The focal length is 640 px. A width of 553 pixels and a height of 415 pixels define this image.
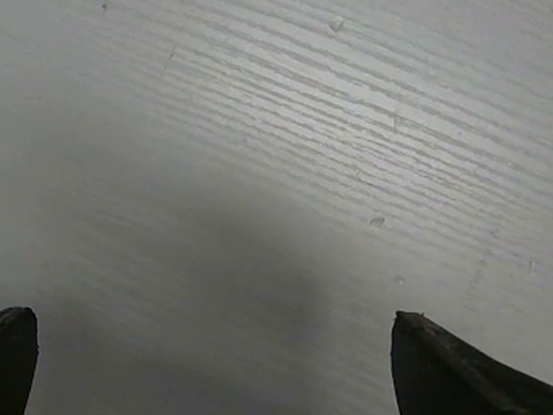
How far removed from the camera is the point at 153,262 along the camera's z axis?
0.199 metres

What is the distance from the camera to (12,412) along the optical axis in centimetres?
12.9

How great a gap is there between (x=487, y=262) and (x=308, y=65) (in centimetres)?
8.2

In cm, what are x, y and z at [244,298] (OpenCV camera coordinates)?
(-1.0, 2.9, 20.0)

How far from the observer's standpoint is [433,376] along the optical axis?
0.385ft

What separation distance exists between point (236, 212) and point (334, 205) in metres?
0.030

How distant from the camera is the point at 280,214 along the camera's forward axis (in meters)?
0.199

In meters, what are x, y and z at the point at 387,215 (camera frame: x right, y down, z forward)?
(0.034, 0.003, 0.200)

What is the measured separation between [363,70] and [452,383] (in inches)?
4.52

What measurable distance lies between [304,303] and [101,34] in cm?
10.3

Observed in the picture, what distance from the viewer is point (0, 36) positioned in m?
0.193

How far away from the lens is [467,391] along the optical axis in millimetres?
100

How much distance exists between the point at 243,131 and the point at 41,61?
6.5 centimetres

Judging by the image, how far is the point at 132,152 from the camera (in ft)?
0.645

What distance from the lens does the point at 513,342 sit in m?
0.204

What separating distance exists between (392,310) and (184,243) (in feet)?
0.225

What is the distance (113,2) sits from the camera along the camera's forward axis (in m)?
0.194

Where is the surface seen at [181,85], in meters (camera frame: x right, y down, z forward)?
(-0.029, -0.037, 0.196)
